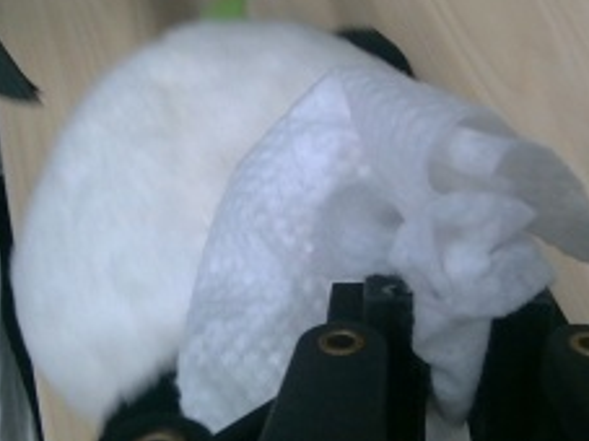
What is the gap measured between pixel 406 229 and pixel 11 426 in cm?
30.6

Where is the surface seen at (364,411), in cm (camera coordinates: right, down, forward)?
(0.8, 2.0, 6.0)

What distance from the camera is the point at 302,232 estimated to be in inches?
4.10

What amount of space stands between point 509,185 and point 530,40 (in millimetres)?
186

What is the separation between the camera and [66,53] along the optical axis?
300mm

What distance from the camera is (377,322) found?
8.0 centimetres

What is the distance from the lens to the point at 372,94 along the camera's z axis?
0.12 meters

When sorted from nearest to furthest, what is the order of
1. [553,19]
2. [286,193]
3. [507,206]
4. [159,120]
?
[507,206] → [286,193] → [159,120] → [553,19]

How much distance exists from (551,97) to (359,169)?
168 millimetres

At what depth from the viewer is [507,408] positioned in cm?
7.6

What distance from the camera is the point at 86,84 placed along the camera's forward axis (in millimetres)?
291

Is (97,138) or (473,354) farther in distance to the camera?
(97,138)

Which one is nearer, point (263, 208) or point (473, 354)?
point (473, 354)

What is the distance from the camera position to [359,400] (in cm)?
6.1

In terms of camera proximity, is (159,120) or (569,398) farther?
(159,120)

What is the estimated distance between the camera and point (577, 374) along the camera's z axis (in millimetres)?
62

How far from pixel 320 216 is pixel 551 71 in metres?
0.18

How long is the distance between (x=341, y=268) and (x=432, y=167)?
2.3cm

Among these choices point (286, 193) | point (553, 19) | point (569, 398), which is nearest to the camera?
point (569, 398)

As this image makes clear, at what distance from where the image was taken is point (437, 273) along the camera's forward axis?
7.9 centimetres

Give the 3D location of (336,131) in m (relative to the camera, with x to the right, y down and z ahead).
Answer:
(0.009, -0.018, 0.115)

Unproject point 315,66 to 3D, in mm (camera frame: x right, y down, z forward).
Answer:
(6, -41, 151)

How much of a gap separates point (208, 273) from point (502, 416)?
6.1 centimetres
